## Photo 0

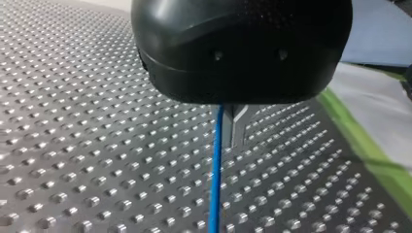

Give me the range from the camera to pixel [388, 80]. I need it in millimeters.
705

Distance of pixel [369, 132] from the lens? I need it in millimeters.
392

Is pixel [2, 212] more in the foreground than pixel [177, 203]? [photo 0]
Yes.

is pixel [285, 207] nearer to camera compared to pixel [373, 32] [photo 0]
Yes.

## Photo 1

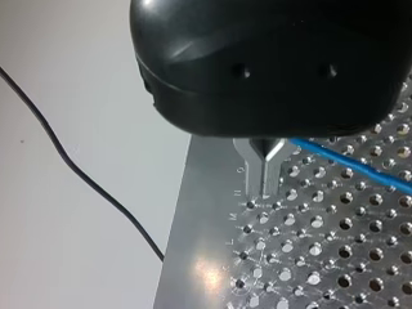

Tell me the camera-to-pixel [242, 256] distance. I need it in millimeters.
283

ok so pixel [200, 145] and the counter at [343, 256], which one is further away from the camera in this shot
pixel [200, 145]

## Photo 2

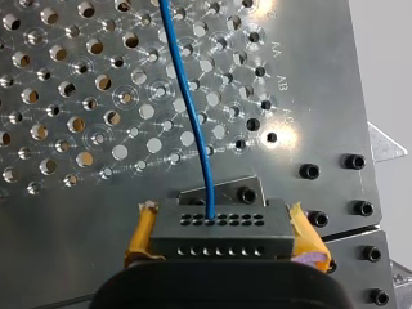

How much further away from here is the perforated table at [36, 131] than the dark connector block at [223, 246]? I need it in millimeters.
112

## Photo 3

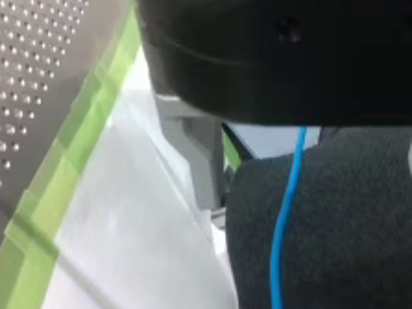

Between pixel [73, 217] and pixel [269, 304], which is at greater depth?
pixel [269, 304]

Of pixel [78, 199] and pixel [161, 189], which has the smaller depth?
pixel [78, 199]

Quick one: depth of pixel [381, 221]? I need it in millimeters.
745

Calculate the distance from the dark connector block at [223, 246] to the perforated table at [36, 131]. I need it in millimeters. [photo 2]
154

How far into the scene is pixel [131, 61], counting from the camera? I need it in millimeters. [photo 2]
222

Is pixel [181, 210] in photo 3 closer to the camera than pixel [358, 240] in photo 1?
No.

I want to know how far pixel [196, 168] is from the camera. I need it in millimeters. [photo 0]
248

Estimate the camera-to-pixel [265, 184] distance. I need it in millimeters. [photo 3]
877

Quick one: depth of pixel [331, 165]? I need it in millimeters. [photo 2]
239

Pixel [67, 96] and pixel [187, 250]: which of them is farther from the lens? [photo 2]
pixel [67, 96]

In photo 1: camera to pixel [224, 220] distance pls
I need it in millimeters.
300

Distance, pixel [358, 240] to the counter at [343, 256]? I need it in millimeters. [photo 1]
17

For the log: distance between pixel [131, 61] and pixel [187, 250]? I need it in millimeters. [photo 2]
144

